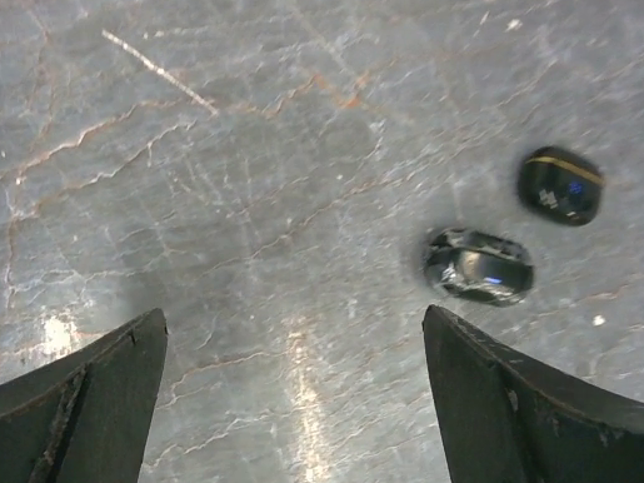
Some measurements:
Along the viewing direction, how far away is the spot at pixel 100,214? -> It's 23.7 cm away.
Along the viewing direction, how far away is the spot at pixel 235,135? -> It's 26.4 cm away.
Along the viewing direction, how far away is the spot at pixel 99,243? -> It's 23.5 cm away.
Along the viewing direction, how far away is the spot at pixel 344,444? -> It's 26.1 cm away.
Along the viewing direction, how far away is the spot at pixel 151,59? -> It's 25.4 cm away.
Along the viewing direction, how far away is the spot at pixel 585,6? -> It's 35.6 cm away.
